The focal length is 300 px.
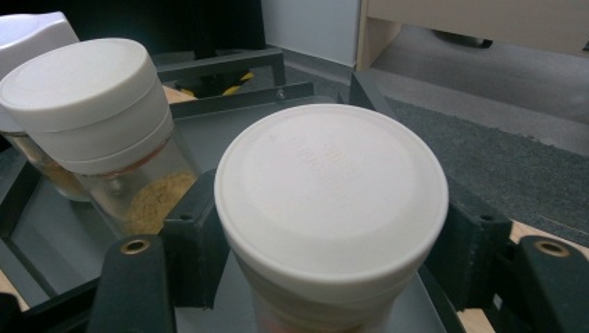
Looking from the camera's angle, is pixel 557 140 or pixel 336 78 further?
pixel 336 78

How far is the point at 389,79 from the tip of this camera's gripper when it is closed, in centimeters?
177.6

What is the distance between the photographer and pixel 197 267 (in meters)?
0.07

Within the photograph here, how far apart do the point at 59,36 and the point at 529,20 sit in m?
1.43

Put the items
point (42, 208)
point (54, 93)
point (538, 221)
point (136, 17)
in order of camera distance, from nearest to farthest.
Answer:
point (54, 93), point (42, 208), point (538, 221), point (136, 17)

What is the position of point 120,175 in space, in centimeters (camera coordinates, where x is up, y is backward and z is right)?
(-0.4, -13.0, -7.5)

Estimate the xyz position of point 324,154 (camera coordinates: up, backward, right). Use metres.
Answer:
(0.003, -0.082, 0.008)

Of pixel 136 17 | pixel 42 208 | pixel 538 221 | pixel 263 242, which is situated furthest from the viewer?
pixel 136 17

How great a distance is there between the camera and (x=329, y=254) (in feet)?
0.21

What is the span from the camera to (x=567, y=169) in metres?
1.24

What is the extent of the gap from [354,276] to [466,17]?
145.9cm

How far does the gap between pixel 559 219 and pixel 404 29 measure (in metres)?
1.53

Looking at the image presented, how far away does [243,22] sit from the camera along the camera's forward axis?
157.9 cm

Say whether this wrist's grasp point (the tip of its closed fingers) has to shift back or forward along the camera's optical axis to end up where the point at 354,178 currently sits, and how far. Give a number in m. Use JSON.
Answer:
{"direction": "back", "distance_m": 0.036}

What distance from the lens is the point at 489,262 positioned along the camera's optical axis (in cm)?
7.3

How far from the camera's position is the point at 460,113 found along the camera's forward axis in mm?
1501

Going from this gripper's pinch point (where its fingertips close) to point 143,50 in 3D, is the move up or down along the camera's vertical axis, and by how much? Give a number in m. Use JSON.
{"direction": "up", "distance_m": 0.053}

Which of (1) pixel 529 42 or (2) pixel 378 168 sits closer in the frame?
(2) pixel 378 168

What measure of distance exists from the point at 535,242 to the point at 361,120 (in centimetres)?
5.1

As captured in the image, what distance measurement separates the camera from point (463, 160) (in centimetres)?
131.0

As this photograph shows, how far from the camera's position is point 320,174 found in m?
0.08

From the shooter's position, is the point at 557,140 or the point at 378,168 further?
the point at 557,140

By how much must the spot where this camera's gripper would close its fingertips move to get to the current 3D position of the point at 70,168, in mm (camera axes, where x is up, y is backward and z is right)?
(6, -9, -100)

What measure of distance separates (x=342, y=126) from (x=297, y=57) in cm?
184.0

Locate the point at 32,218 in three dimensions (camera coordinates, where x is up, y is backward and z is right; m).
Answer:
(-0.040, -0.231, -0.202)

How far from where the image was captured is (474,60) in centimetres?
179.1
